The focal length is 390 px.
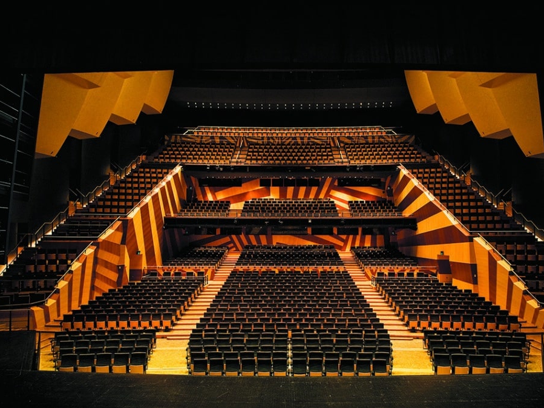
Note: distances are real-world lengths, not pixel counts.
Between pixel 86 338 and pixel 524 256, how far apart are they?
46.4ft

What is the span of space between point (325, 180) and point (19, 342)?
2189 cm

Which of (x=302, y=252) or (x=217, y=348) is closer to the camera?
(x=217, y=348)

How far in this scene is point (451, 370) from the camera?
7001 mm

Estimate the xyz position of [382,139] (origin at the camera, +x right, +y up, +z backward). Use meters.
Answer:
(7.85, 4.56, -27.53)

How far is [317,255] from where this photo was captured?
21258mm

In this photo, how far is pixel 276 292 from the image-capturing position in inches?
537

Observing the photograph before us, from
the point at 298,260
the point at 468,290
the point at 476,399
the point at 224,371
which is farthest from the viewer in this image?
the point at 298,260

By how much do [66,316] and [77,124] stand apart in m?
8.52

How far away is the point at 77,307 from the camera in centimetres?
1296

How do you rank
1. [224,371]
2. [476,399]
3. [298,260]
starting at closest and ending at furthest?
[476,399]
[224,371]
[298,260]

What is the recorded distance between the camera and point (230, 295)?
43.8 ft

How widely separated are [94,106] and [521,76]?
16.3m

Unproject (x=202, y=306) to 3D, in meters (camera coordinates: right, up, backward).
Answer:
(-2.38, -3.50, -13.55)

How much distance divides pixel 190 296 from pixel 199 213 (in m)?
8.08

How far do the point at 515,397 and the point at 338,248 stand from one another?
21661 mm

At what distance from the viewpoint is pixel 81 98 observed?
14.8m

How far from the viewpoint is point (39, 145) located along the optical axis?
1428cm

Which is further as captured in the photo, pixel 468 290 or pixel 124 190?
pixel 124 190

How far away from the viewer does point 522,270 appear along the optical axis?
13.2 metres

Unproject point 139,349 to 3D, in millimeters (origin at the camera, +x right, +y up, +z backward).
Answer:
(-2645, -2912, -7937)

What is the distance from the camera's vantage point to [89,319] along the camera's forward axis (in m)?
10.7

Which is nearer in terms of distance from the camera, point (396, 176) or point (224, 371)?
point (224, 371)
